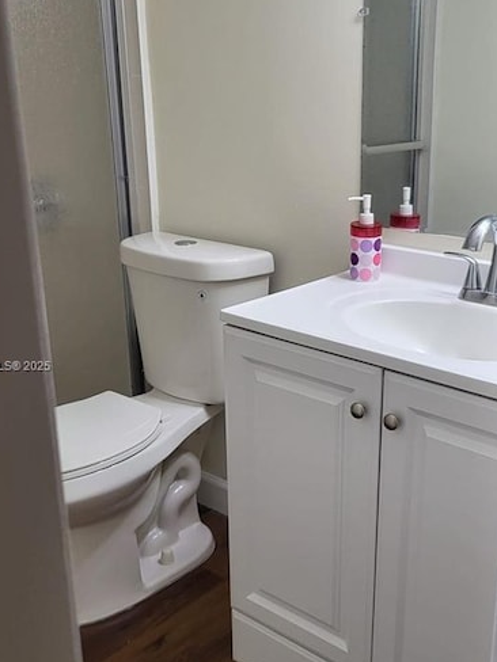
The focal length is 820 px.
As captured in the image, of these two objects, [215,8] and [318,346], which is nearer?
[318,346]

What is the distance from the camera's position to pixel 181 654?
1850mm

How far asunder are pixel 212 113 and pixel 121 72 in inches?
12.6

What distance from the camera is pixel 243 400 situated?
5.22 ft

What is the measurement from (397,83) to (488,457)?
2.90 ft

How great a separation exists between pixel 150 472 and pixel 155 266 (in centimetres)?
49

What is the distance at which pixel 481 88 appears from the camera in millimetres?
1622

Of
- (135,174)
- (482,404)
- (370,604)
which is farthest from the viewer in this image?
(135,174)

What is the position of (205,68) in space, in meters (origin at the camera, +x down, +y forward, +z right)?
(-0.65, 2.07, -0.10)

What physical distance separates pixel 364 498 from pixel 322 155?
2.71ft

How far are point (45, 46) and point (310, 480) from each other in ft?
4.29

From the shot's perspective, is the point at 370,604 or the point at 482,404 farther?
the point at 370,604

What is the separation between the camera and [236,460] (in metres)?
1.65

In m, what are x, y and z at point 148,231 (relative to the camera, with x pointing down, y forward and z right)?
(-0.28, 2.34, -0.28)

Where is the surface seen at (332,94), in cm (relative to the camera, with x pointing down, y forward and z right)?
(-52, 183, 19)

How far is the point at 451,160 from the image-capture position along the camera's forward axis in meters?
1.70

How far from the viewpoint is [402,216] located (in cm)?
179

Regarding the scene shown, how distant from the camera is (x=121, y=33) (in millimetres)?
2208

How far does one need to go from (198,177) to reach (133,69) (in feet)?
1.11

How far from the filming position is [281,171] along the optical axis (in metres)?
1.96

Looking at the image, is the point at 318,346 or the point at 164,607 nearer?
the point at 318,346

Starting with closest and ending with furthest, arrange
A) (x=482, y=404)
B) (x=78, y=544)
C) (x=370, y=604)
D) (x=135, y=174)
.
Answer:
(x=482, y=404)
(x=370, y=604)
(x=78, y=544)
(x=135, y=174)

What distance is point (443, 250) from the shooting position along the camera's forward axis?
1733 mm
